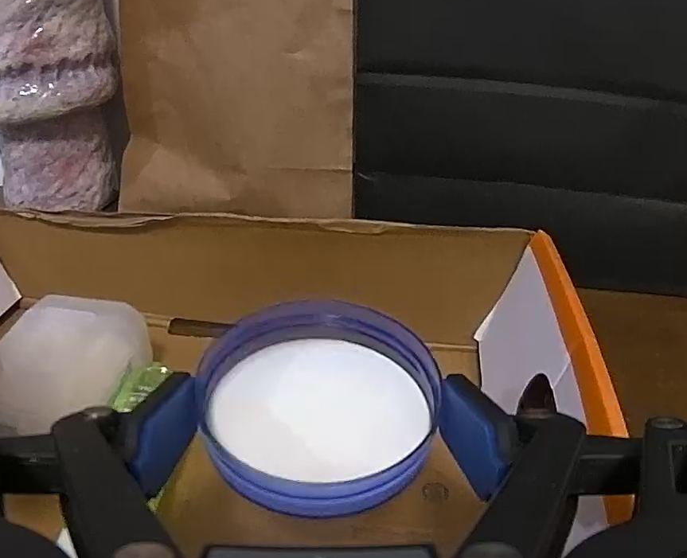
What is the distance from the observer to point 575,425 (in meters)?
0.094

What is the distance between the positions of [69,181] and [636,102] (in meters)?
0.434

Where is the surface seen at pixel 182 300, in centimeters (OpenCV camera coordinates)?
(-9.0, 1.3, 32.3)

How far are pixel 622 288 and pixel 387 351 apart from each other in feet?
0.868

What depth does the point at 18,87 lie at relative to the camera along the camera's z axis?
0.396 metres

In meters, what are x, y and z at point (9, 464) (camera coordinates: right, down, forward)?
(-0.053, 0.031, 0.081)

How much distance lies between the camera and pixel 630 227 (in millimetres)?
349

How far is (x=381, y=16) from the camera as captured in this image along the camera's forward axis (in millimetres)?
331

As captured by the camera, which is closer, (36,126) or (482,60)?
(482,60)

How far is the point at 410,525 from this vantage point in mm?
210

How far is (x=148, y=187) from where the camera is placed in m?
0.469

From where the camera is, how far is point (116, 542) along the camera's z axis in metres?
0.059

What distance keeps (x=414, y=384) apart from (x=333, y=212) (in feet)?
0.911

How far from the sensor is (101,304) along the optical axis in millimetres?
265

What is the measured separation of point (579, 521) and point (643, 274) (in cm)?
26.9

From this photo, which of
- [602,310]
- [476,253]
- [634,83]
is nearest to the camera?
[476,253]

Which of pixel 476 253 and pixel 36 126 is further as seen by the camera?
pixel 36 126

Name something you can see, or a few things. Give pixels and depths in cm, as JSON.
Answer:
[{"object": "box", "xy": [571, 309], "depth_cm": 21.0}]
